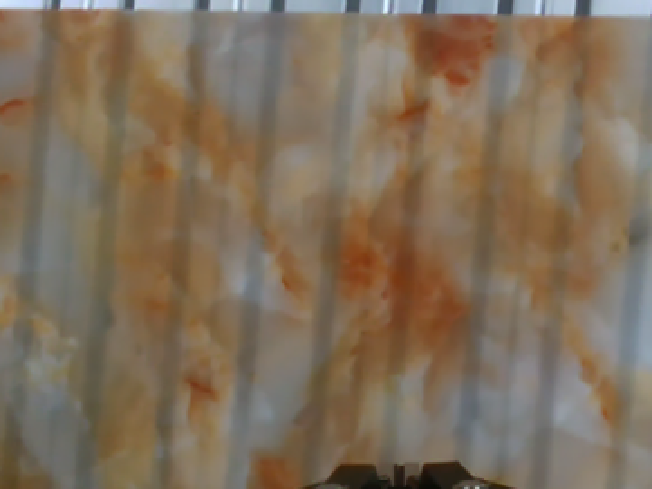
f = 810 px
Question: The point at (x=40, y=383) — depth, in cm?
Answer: approximately 45.4 cm

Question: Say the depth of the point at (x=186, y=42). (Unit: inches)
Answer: approximately 17.6 in

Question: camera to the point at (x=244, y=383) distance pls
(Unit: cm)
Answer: approximately 44.0 cm

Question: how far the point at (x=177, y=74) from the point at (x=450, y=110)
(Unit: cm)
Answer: approximately 14.7 cm

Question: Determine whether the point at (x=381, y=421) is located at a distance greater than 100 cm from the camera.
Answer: no

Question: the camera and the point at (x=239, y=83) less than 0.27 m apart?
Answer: no

